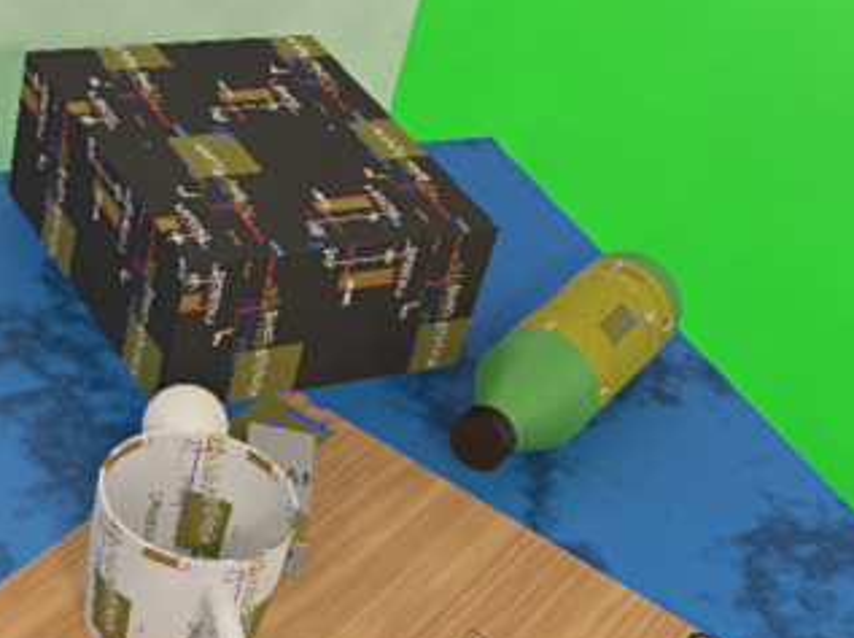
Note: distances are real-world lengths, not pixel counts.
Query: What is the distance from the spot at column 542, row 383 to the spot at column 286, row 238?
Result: around 14.3 centimeters
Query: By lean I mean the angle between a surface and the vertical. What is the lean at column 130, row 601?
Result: around 3°
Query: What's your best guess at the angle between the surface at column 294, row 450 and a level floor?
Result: around 0°
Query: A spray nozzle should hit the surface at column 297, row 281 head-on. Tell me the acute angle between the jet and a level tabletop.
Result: around 0°
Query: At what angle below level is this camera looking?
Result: around 33°
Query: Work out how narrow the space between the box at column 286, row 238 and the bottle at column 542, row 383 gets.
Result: around 2.4 centimeters
